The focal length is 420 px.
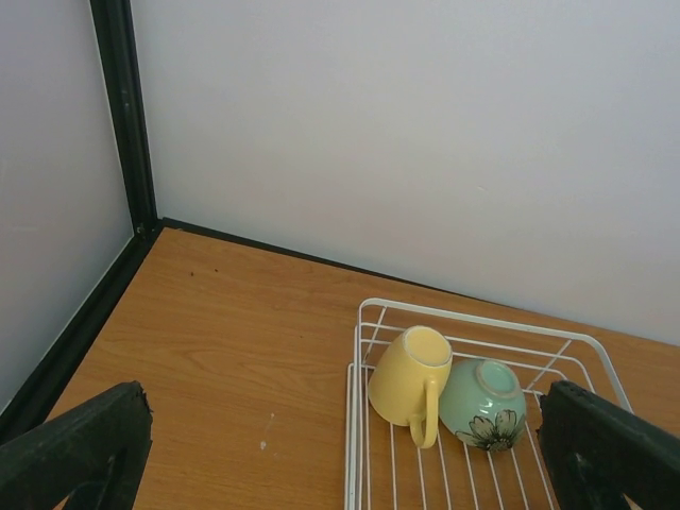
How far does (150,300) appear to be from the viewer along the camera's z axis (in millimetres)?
539

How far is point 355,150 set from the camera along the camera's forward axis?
0.535 meters

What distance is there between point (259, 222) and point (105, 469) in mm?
577

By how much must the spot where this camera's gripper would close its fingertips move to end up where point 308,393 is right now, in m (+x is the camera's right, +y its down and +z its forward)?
(-0.035, 0.130, 0.402)

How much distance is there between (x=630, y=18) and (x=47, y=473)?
53.1cm

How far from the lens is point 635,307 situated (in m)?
0.653

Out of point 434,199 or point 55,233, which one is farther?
point 434,199

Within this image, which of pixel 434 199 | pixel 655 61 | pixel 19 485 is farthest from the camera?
pixel 434 199

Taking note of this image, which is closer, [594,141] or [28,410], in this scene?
[28,410]

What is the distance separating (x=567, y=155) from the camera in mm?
497

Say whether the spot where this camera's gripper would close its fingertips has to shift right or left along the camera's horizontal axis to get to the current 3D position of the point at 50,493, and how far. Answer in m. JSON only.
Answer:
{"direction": "left", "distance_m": 0.046}

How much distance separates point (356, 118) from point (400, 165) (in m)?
0.084

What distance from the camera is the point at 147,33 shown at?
1.544ft

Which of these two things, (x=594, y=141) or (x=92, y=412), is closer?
(x=92, y=412)

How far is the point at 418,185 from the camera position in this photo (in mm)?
557

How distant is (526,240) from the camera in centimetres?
59.5

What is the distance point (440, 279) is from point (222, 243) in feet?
1.145

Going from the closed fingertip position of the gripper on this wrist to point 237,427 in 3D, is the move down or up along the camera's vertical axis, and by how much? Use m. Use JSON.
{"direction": "down", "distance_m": 0.153}

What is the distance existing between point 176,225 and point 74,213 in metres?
0.175

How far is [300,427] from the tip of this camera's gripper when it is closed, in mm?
407

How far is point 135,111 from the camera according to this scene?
521 millimetres

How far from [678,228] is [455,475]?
1.421 ft

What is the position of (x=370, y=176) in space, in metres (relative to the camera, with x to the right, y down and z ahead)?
(0.045, -0.107, 0.560)

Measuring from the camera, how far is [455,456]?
1.581 ft

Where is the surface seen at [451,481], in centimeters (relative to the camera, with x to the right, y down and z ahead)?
(12.8, 25.2, 46.1)

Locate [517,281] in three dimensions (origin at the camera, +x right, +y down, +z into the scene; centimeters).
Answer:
(28.6, 3.9, 65.2)

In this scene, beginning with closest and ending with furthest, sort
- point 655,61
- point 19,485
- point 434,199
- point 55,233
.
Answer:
point 19,485
point 655,61
point 55,233
point 434,199
